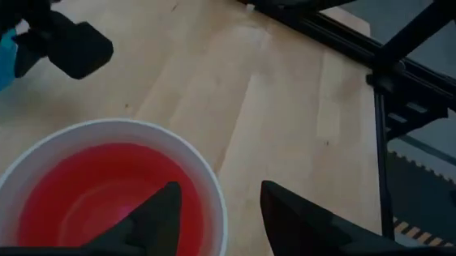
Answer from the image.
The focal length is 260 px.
The lateral shift required before the jaws line up with the red bowl at <92, 203> is 10.0 cm left.
Aiming the end effector at the red bowl at <92, 203> requires, in the camera image, a move down.
The forward distance from the fingertips along the gripper's axis to the red bowl at <92, 203> is 9.6 cm.
